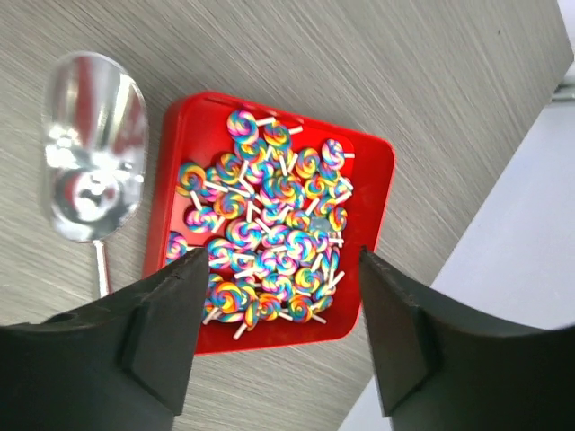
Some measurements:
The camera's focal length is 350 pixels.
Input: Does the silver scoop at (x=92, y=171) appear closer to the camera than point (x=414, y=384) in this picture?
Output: Nope.
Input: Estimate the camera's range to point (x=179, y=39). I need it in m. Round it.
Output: Close to 0.25 meters.
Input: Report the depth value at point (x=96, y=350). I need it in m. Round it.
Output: Roughly 0.06 meters from the viewpoint.
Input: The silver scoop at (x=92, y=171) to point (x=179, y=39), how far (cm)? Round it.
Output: Best guess: 11 centimeters.
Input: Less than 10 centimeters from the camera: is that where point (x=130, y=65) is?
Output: Nope.
